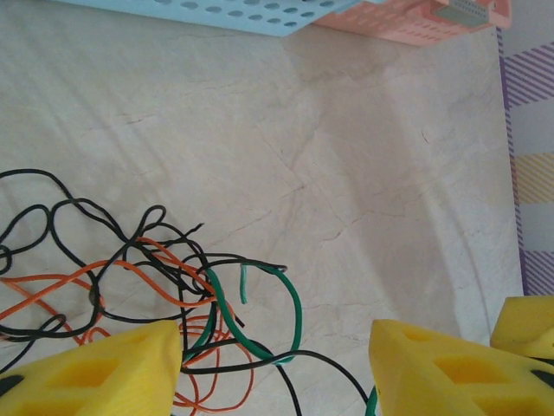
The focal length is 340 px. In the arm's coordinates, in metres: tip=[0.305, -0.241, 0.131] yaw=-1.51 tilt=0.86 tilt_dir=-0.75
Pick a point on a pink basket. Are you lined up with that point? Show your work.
Pink basket: at (412, 22)
Where the gripper would land if lowered straight down: (137, 294)
Error right in the image ≈ 0.203 m
Error up in the image ≈ 0.210 m
Image right, in the arm's axes = (cos(yaw), sin(yaw)) = (cos(-1.51), sin(-1.51)) = (0.061, -0.998)
Image up, in the arm's axes = (-sin(yaw), cos(yaw)) = (0.998, 0.061)
Move = error right * image right + error up * image up = 0.203 * (0.061, -0.998) + 0.210 * (0.998, 0.061) = (0.222, -0.190) m
Goal = tip + move = (0.305, -0.241) + (0.222, -0.190) = (0.527, -0.431) m
Length of the move = sqrt(0.222^2 + (-0.190)^2) = 0.292 m
Lined up (within 0.02 m)? 0.292 >= 0.02, so no
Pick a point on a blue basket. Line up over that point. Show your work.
Blue basket: at (275, 17)
Where the gripper would land if lowered straight down: (137, 294)
Error right in the image ≈ 0.065 m
Error up in the image ≈ 0.161 m
Image right, in the arm's axes = (cos(yaw), sin(yaw)) = (cos(-1.51), sin(-1.51)) = (0.061, -0.998)
Image up, in the arm's axes = (-sin(yaw), cos(yaw)) = (0.998, 0.061)
Move = error right * image right + error up * image up = 0.065 * (0.061, -0.998) + 0.161 * (0.998, 0.061) = (0.165, -0.055) m
Goal = tip + move = (0.305, -0.241) + (0.165, -0.055) = (0.470, -0.296) m
Length of the move = sqrt(0.165^2 + (-0.055)^2) = 0.174 m
Already lined up (within 0.02 m)? 0.174 >= 0.02, so no
